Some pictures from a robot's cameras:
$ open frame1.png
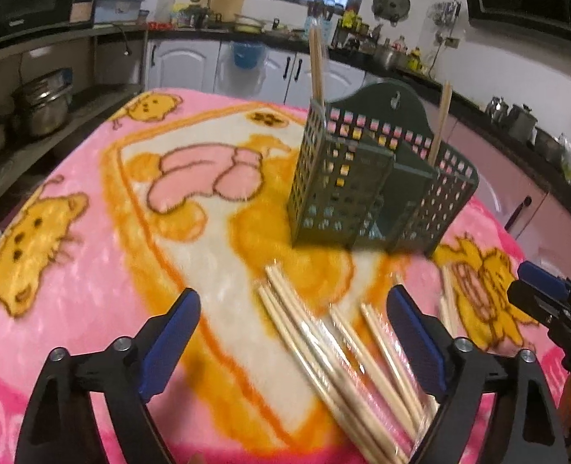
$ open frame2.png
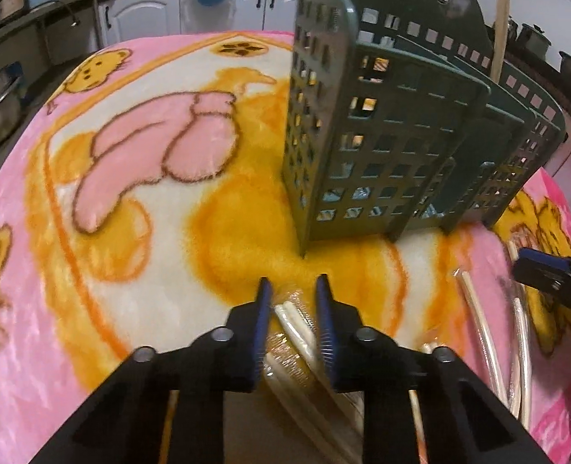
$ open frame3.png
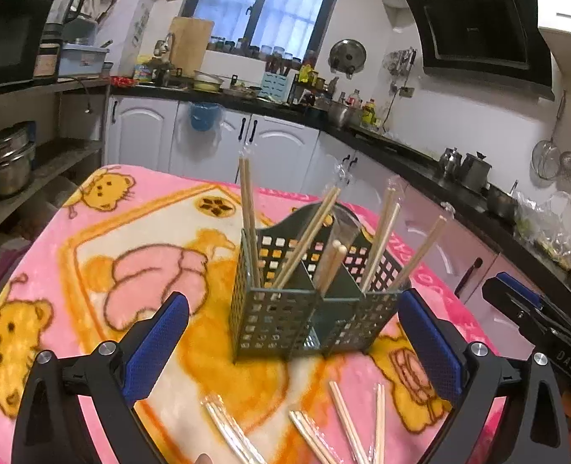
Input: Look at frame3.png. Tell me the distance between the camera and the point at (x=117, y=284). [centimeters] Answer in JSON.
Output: {"estimate_cm": 27.4}
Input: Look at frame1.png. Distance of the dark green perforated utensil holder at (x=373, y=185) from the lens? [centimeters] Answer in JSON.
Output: {"estimate_cm": 20.4}
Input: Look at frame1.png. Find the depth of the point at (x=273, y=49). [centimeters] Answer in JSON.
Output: {"estimate_cm": 110.6}
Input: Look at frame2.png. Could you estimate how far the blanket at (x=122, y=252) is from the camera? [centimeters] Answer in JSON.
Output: {"estimate_cm": 12.5}
